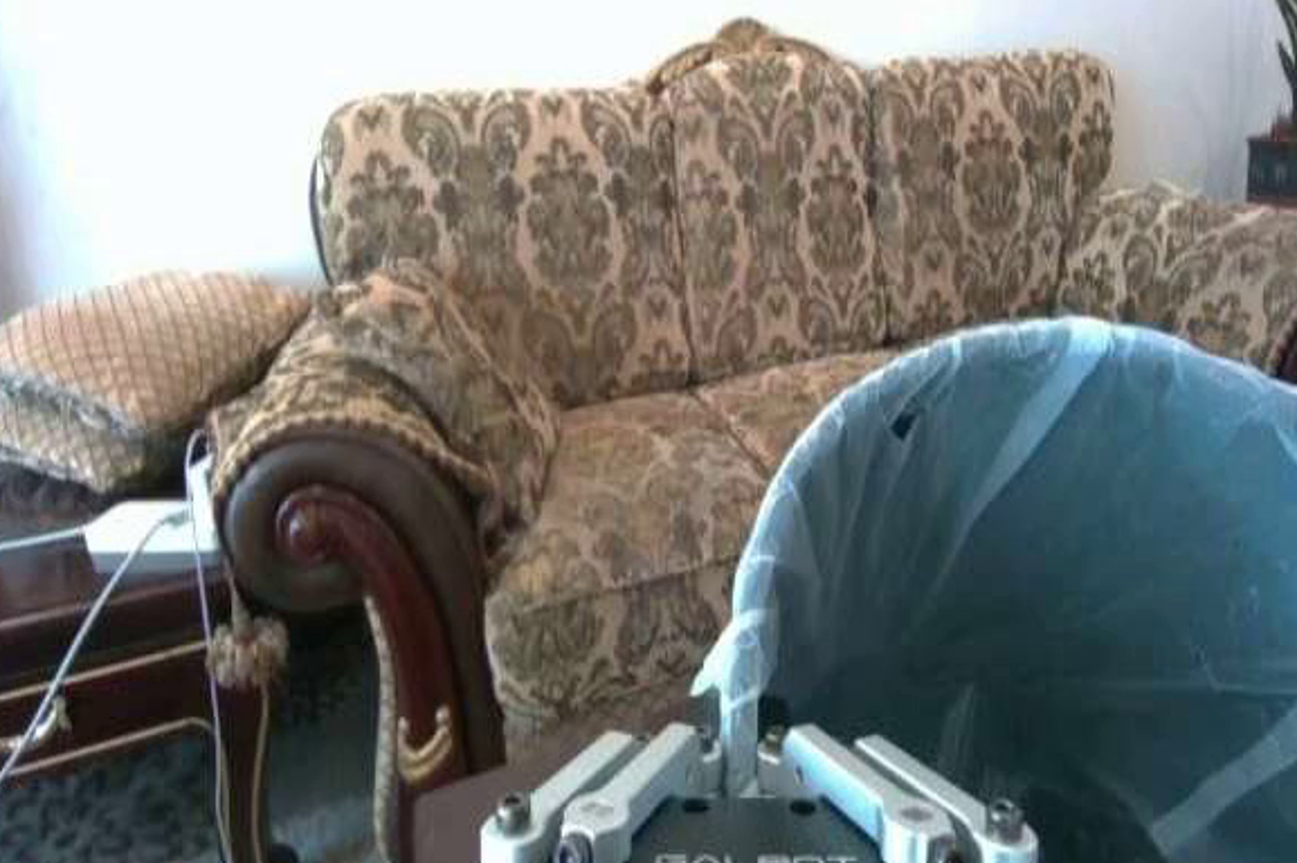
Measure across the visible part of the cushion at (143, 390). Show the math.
True span: about 34.1 cm
Endpoints: (114, 286), (165, 466)
Apparent span = sqrt((165 - 114)^2 + (466 - 286)^2) = 187 px
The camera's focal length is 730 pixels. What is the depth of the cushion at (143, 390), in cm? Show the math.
Distance = focal length * true span / apparent span = 730 * 34.1 / 187 = 133.1 cm
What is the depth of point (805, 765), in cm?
16.0
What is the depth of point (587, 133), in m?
1.620
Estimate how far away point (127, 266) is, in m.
1.634
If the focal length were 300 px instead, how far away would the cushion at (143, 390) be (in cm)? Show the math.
Distance = focal length * true span / apparent span = 300 * 34.1 / 187 = 54.7 cm
